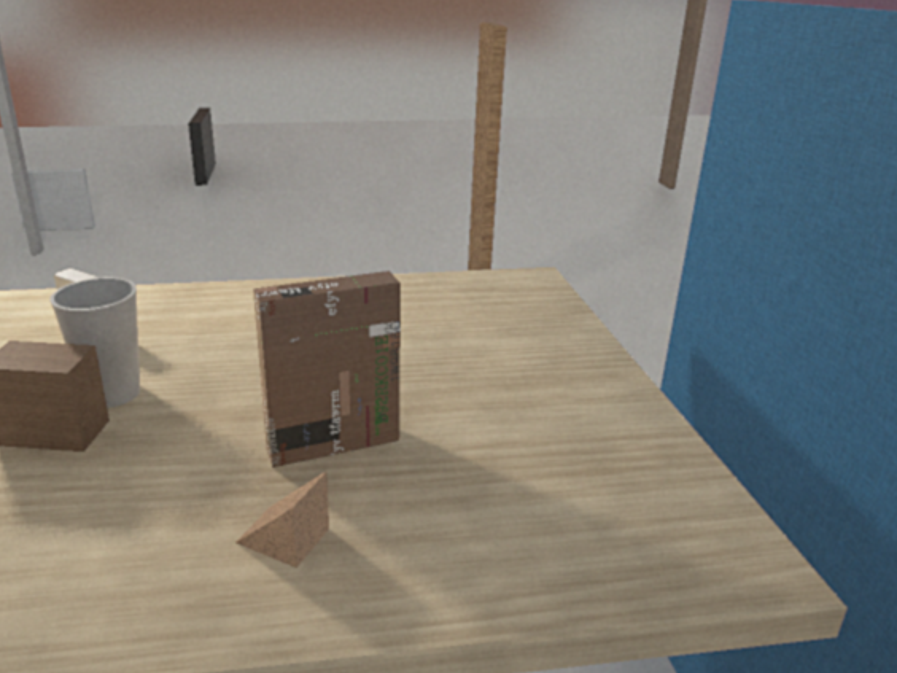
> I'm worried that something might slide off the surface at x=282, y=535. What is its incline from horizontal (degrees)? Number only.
90
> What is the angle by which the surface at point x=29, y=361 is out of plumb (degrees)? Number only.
89
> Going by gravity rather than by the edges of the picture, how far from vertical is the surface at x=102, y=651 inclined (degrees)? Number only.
90
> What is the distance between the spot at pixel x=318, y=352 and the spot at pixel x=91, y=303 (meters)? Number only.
0.256
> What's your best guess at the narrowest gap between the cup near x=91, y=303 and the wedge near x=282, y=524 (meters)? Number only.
0.208
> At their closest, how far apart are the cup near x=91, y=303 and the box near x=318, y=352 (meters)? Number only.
0.146
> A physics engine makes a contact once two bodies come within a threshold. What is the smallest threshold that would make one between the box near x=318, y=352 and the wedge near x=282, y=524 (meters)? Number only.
0.045
